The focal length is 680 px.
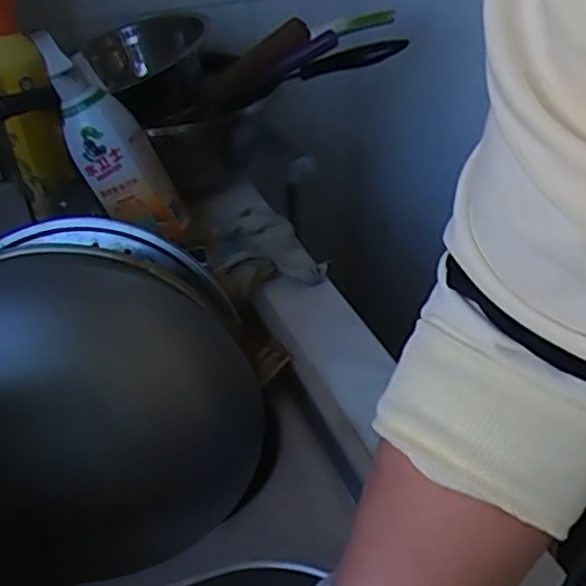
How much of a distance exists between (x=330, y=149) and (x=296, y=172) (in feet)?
0.197

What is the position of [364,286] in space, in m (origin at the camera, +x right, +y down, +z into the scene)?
(0.119, -0.011, 1.143)

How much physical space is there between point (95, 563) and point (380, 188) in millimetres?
670

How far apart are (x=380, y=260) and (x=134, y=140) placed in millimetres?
548

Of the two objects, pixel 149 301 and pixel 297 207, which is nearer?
pixel 149 301

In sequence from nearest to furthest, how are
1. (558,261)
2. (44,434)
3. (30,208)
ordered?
(558,261) < (44,434) < (30,208)

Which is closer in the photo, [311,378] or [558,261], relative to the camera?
[558,261]

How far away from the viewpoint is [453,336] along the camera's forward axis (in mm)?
317

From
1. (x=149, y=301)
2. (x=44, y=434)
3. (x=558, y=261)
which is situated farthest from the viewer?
(x=149, y=301)

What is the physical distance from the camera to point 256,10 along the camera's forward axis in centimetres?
100.6

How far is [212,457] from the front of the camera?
530 millimetres

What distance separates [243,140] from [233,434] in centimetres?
38.5

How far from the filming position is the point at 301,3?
1039 mm

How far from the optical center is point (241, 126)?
763 millimetres

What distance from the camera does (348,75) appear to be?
78.1cm

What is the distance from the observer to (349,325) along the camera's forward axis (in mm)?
625

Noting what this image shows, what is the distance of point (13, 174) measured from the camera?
29.04 inches

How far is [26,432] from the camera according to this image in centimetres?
49.9

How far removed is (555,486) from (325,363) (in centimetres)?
29.4

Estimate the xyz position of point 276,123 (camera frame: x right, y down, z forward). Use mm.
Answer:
(-21, -210, 845)

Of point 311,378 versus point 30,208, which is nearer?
point 311,378

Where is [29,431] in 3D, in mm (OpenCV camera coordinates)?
(-194, 102, 500)

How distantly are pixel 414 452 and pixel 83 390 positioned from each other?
0.940ft
